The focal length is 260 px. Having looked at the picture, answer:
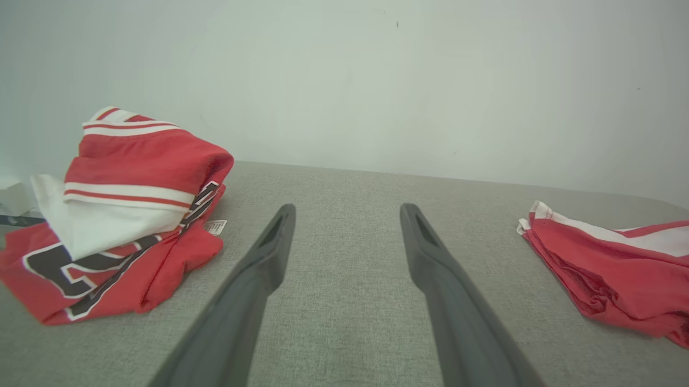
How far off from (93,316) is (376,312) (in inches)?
8.47

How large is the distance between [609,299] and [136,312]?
38.7 cm

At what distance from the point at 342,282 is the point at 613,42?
0.75m

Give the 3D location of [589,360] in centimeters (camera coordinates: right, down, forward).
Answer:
(18.7, 12.0, 18.7)

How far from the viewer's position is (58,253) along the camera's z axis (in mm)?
171

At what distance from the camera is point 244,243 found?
26.3 cm

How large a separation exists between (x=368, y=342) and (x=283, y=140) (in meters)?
0.51

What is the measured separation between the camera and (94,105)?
56.4cm

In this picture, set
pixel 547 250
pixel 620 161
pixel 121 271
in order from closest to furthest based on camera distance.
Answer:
pixel 121 271, pixel 547 250, pixel 620 161

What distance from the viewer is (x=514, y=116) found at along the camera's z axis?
22.67 inches

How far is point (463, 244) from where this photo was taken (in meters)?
0.28

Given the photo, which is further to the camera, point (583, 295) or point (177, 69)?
point (177, 69)

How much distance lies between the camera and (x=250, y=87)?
0.55 m

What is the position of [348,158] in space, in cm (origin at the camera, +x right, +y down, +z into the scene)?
(0.7, -11.2, 62.3)

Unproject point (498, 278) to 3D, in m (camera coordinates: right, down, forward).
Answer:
(0.147, 0.071, 0.247)

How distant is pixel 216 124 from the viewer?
0.59 metres

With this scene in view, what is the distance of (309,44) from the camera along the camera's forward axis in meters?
0.51

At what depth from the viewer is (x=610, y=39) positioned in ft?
1.64

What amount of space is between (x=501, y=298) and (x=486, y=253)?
0.06 metres

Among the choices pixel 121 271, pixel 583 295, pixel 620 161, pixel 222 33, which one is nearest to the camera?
pixel 121 271

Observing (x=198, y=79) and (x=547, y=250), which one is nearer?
(x=547, y=250)

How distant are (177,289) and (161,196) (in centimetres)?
7.9

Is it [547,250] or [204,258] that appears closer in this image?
[204,258]
